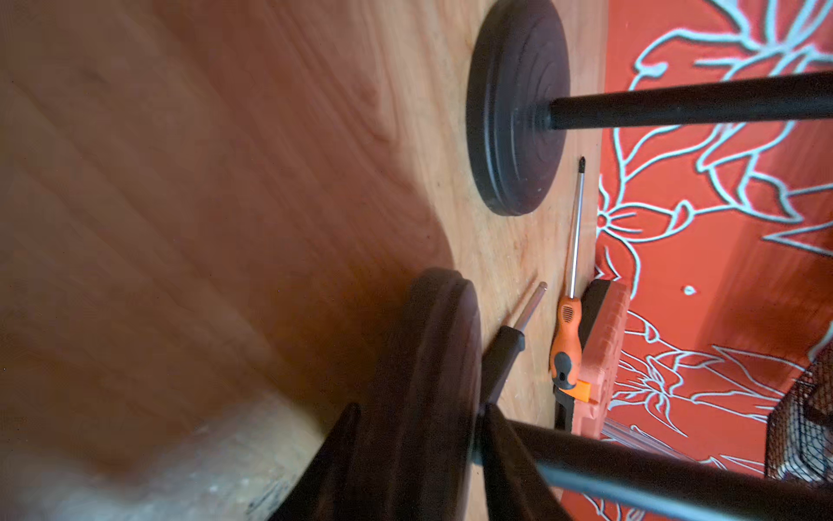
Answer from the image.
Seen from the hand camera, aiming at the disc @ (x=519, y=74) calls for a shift up.
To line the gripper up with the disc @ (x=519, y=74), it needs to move 4.8 cm to the right.
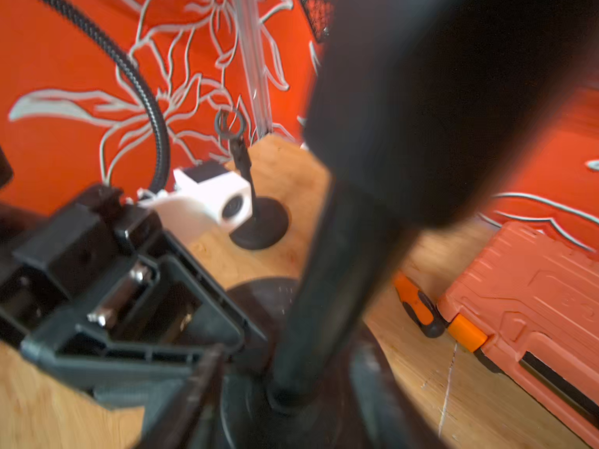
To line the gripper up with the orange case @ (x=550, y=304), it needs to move 30.4 cm to the right.
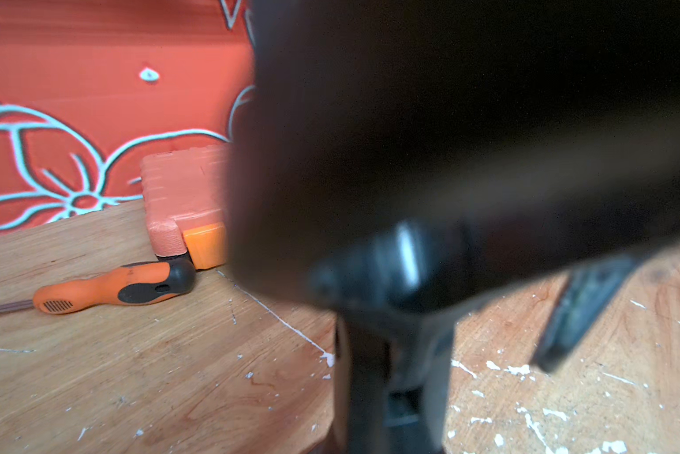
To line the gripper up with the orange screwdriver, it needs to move 19.3 cm to the left.
